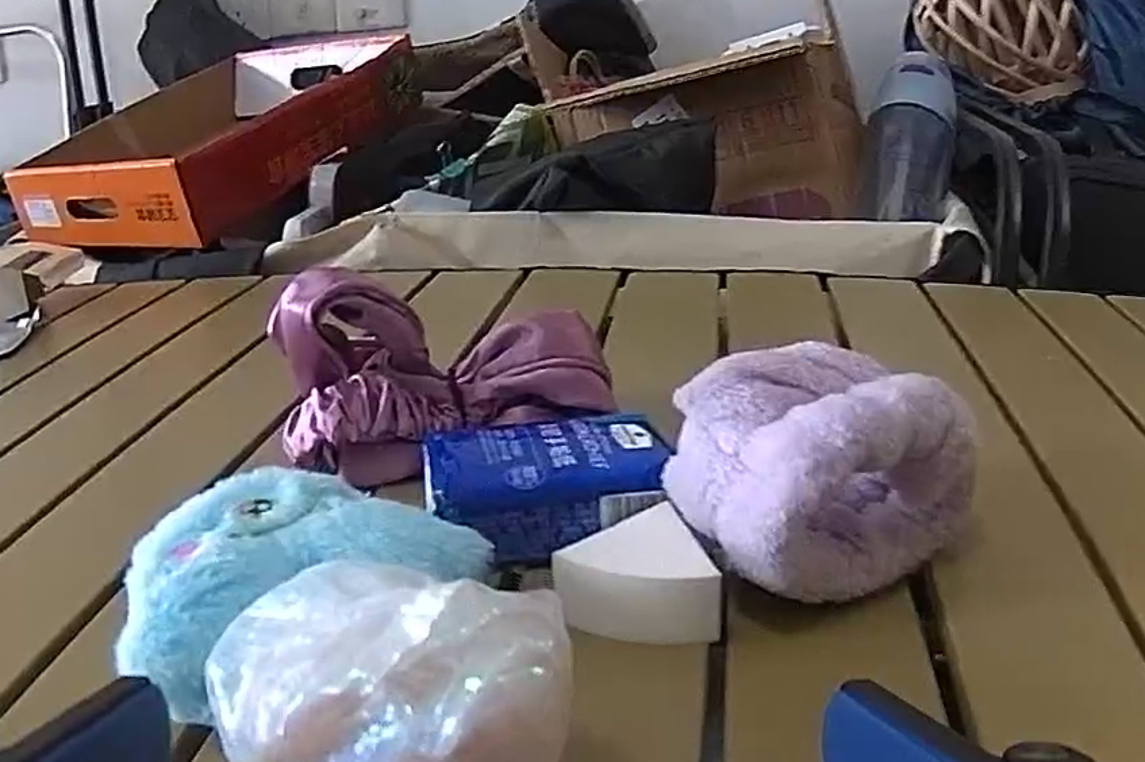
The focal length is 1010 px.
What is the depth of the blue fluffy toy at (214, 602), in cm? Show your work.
Actual span: about 8.0 cm
Endpoints: (113, 656), (400, 504)
Span in pixels = sqrt((400 - 113)^2 + (656 - 504)^2) = 325 px
Depth = focal length * actual span / span in pixels = 1010 * 8.0 / 325 = 24.9 cm
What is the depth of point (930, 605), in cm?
26.3
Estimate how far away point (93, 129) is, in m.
0.852
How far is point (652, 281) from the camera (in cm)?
57.9
